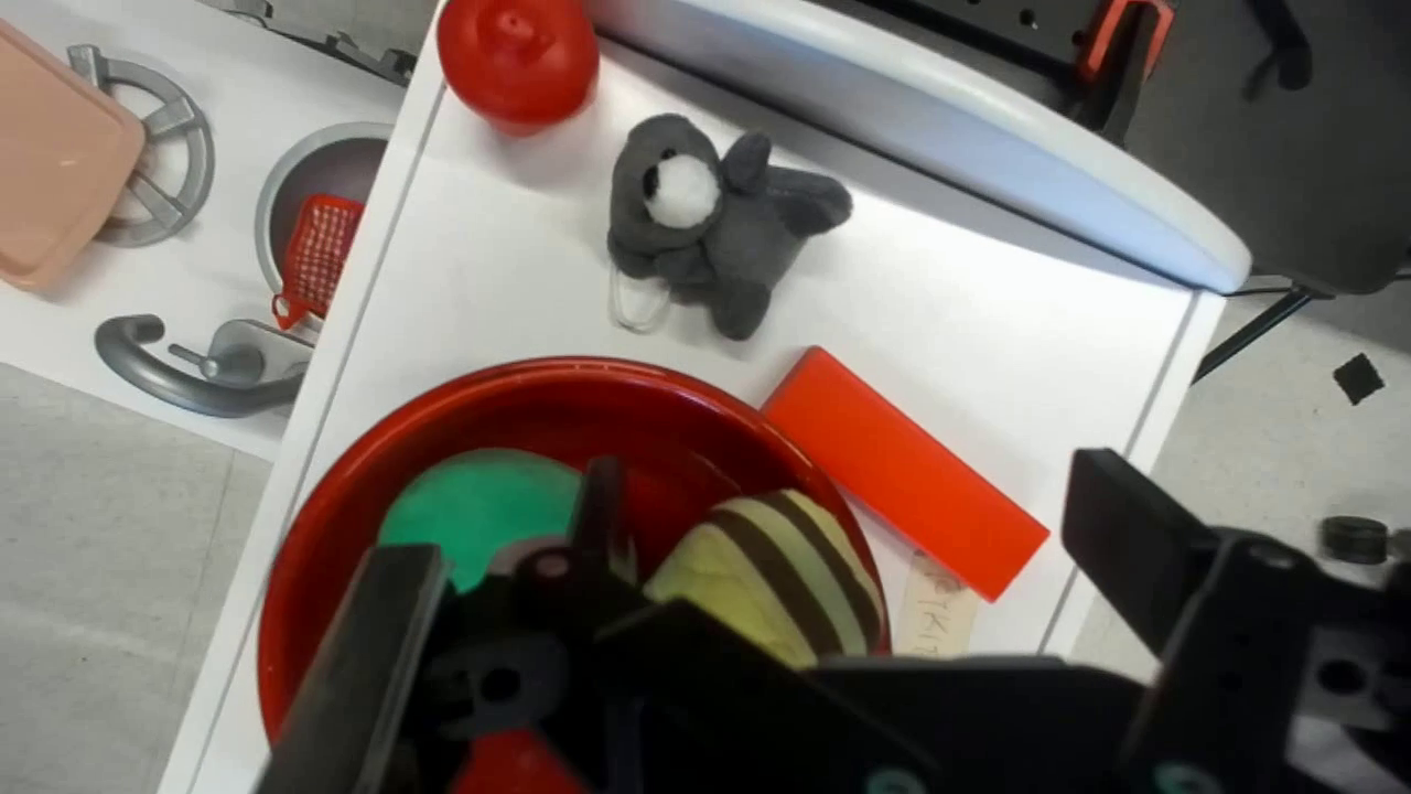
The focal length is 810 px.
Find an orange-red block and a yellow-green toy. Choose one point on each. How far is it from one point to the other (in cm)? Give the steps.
Orange-red block: at (909, 475), depth ≈ 24.5 cm
Yellow-green toy: at (772, 575), depth ≈ 17.8 cm
Gap in the image plane ≈ 5.0 cm
Depth gap = 24.5 − 17.8 = 6.7 cm
Straight-line distance = √(gap in the image plane² + depth gap²) = √(5.0² + 6.7²) = 8.4 cm
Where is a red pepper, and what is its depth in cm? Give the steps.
Pixel: (518, 60)
Edge pixels: (442, 68), (598, 68)
Size in the image = 598 − 442 = 156 px
True size ≈ 3.8 cm
Depth = focal length × true size / size in the image = 810 × 3.8 / 156 = 19.7 cm
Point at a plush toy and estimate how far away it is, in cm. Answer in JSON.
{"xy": [761, 236], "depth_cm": 22.1}
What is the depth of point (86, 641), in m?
1.08
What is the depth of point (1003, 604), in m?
0.26
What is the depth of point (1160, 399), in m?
0.26
